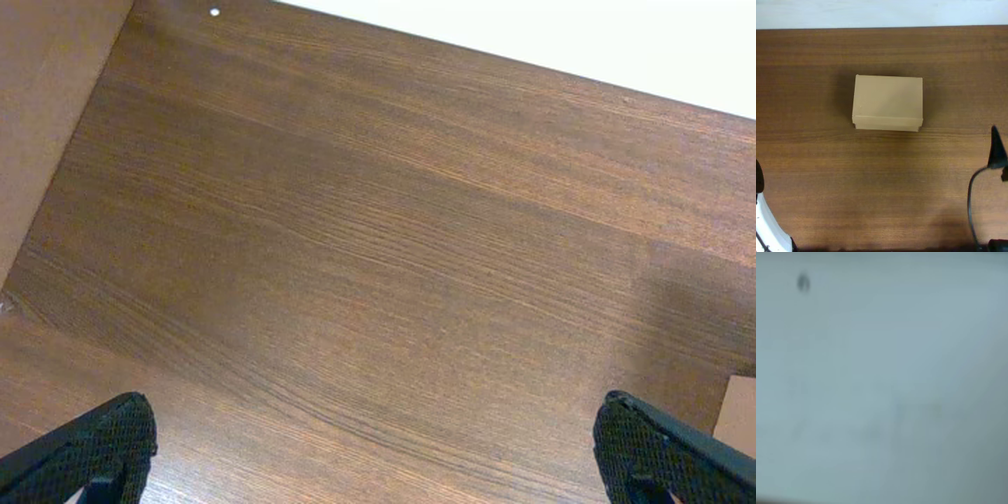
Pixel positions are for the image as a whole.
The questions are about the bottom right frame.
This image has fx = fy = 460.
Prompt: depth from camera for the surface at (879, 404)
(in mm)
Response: 642 millimeters

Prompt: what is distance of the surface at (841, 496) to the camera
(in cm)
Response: 68.8 centimeters

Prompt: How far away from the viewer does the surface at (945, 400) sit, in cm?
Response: 65.2 centimeters

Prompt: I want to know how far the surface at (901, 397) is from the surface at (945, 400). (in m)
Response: 0.057 meters

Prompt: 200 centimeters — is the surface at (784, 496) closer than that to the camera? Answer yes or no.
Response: Yes

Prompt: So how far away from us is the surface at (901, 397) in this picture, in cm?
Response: 64.3 centimeters

